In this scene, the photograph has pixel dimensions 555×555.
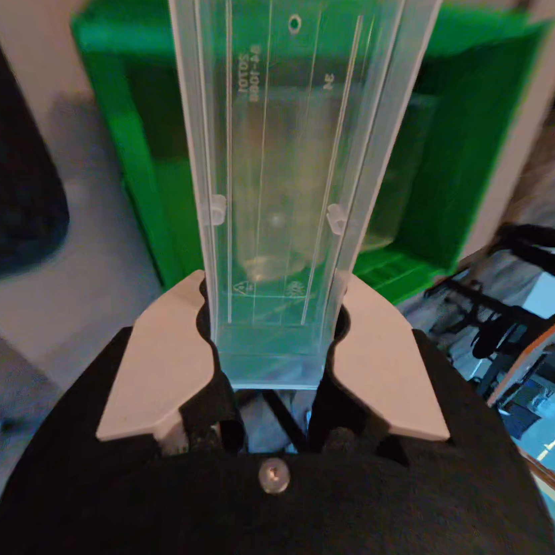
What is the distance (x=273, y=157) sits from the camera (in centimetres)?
8.4

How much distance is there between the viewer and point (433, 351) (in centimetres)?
8.2

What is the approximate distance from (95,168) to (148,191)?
0.056 metres

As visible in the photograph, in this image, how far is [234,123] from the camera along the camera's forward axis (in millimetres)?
78

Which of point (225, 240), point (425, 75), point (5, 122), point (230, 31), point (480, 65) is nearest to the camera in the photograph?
point (230, 31)

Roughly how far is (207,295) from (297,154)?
66mm

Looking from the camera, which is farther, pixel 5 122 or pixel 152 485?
pixel 5 122

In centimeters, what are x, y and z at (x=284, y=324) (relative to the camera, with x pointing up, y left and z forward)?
(-2.0, -0.3, 11.4)

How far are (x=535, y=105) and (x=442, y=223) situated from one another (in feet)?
1.096

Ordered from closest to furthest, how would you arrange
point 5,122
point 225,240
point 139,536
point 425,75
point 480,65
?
point 139,536 → point 225,240 → point 5,122 → point 480,65 → point 425,75

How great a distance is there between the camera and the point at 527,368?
1.937 m

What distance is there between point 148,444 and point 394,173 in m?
0.305

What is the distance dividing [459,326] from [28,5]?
323.8 cm

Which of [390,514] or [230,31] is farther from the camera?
[230,31]

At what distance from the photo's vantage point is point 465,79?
24.5cm

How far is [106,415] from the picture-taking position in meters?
0.061

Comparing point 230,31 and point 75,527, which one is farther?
point 230,31

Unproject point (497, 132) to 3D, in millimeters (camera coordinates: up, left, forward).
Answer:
(122, -187, 239)

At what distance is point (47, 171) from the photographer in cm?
15.7

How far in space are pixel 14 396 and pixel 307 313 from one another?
4.218ft

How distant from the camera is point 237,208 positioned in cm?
9.0

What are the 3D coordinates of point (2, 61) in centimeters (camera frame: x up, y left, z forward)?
(10.4, 13.3, 13.3)

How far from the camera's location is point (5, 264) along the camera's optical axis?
0.162 meters
